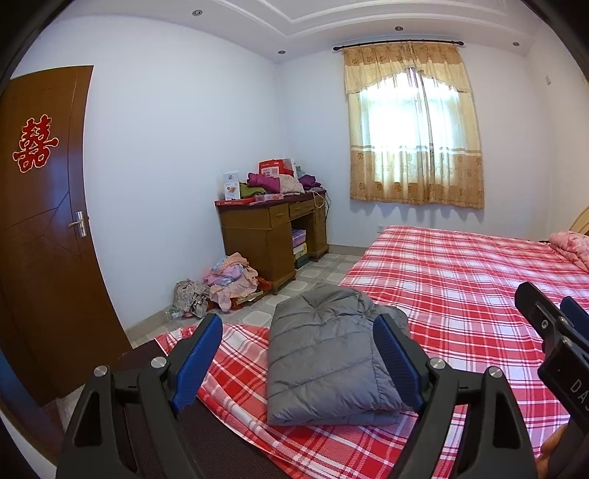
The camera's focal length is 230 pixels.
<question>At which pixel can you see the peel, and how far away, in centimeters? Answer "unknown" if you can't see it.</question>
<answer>unknown</answer>
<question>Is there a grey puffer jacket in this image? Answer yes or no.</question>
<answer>yes</answer>
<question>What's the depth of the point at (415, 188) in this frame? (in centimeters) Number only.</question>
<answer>202.5</answer>
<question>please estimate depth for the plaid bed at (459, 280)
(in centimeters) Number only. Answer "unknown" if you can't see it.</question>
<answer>65.8</answer>
